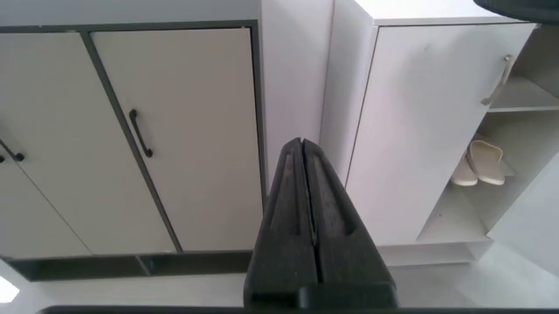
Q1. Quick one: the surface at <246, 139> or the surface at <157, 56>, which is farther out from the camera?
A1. surface at <246, 139>

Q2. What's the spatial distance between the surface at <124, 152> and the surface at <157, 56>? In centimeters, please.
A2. 16.9

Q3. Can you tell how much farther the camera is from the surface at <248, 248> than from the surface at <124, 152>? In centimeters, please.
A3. 19.5

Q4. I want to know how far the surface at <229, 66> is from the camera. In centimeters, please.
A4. 35.2

